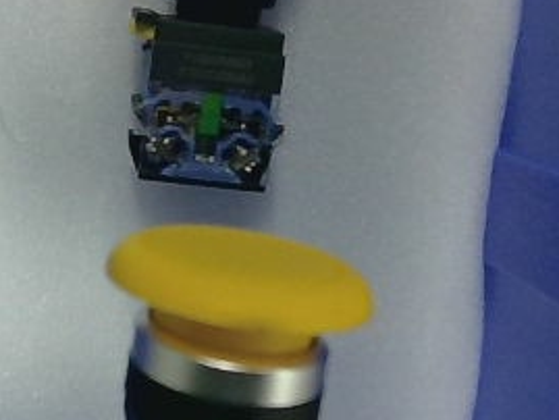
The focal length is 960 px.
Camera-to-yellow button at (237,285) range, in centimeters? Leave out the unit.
14.7

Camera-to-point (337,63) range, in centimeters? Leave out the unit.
25.8

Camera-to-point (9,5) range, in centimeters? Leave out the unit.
23.7

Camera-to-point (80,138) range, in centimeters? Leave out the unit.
24.8

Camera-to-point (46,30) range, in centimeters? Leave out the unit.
24.0

